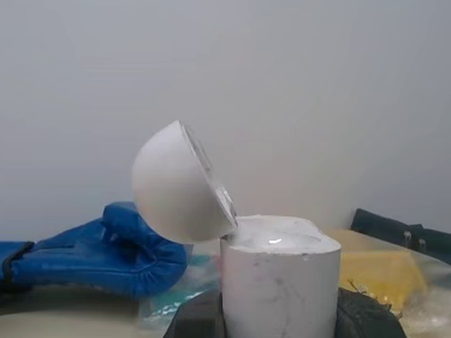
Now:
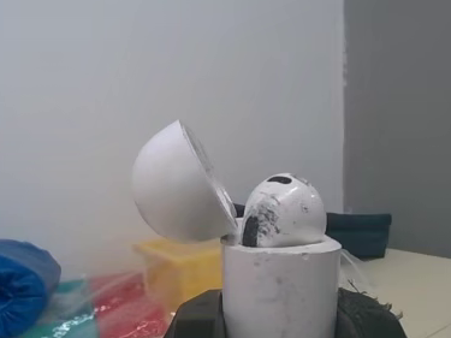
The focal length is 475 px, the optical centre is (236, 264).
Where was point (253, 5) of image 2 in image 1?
[424, 11]
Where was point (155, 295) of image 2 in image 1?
hidden
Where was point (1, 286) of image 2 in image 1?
[147, 248]
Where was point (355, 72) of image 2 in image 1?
out of view
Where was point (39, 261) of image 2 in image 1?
hidden
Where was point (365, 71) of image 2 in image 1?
out of view
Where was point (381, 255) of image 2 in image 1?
out of view
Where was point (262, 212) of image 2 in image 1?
moved
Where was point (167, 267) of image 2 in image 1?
hidden
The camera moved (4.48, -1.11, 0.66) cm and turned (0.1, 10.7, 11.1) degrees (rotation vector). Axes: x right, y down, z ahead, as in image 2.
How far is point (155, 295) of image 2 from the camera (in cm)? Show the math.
Match in image 1: hidden, so can't triangulate
Estimated depth ≈ 53.9 cm
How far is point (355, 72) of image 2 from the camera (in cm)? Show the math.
Match in image 1: out of view, so can't triangulate
Estimated depth ≈ 87.6 cm
